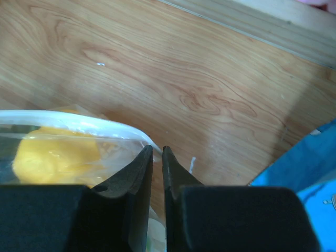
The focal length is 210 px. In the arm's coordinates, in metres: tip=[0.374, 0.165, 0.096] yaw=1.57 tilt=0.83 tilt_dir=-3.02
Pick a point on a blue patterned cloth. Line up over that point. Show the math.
Blue patterned cloth: pixel (310, 168)
Going straight down, the gripper lands at: (170, 139)
Error right in the image ≈ 0.139 m
Error up in the image ≈ -0.025 m
Image right, in the arm's axes = (cos(yaw), sin(yaw)) = (cos(1.57), sin(1.57)) = (0.001, 1.000)
Image up, in the arm's axes = (-sin(yaw), cos(yaw)) = (-1.000, 0.001)
Move = error right × image right + error up × image up = 0.139 × (0.001, 1.000) + (-0.025) × (-1.000, 0.001) = (0.025, 0.139) m
New position = tip + move = (0.374, 0.165) + (0.025, 0.139) = (0.399, 0.304) m
Distance to move = √(0.025² + 0.139²) = 0.141 m
Lined up before the move (within 0.02 m)? 0.141 ≥ 0.02, so no
